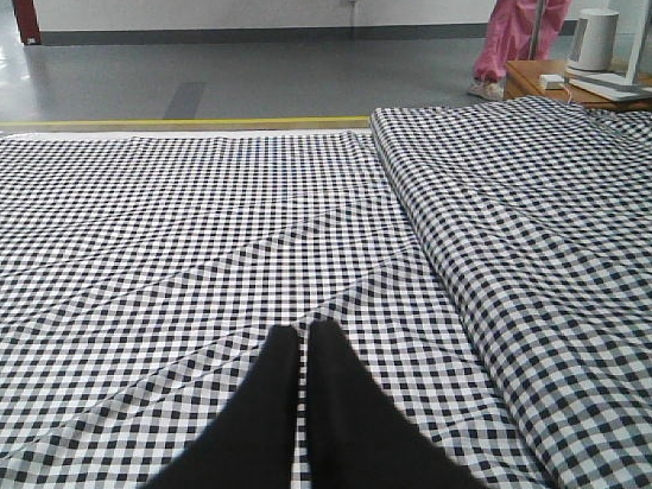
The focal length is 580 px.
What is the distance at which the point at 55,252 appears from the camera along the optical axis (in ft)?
3.257

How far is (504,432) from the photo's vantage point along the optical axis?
0.665m

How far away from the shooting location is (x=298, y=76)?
13.116ft

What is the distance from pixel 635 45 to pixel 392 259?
4.044 ft

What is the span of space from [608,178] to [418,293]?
16.58 inches

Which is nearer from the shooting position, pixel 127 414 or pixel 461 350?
pixel 127 414

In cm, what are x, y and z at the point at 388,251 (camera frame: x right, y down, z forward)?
(10.6, 1.1, 99.2)

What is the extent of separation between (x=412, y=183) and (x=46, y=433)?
28.22 inches

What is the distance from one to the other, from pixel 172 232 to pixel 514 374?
64.1 cm

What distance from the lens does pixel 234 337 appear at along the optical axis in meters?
0.801

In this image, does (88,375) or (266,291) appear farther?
(266,291)

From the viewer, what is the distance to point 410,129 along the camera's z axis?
130.6 cm

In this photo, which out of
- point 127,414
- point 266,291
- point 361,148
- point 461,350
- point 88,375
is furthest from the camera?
point 361,148

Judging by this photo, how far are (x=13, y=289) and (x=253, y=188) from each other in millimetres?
492

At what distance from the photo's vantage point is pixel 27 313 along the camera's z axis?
846 millimetres

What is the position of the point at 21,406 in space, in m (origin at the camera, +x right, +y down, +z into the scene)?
(-0.360, 0.192, 0.696)

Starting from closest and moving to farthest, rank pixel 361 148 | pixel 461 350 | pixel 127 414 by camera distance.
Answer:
pixel 127 414 → pixel 461 350 → pixel 361 148

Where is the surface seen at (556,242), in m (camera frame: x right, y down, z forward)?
(0.328, -0.003, 0.854)

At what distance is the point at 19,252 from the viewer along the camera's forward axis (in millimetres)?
993

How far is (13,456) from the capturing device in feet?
2.032

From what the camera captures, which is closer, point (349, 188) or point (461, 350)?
point (461, 350)

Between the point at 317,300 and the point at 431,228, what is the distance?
8.97 inches

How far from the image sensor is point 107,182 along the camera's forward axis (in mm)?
1248
